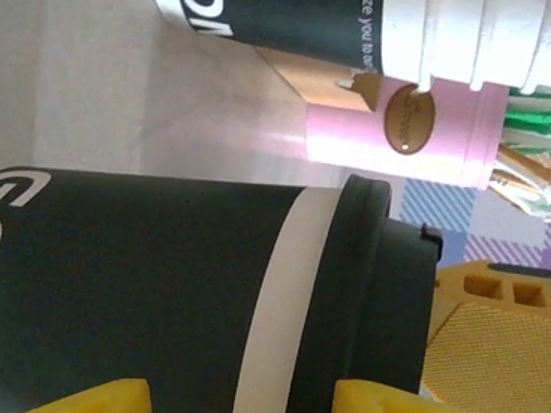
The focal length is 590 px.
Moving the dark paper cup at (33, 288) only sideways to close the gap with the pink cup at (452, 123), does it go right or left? Right.
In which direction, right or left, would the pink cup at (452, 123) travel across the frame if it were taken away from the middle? Right.
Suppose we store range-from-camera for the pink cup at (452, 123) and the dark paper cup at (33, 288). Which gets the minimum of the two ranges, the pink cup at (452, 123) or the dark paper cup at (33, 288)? The dark paper cup.
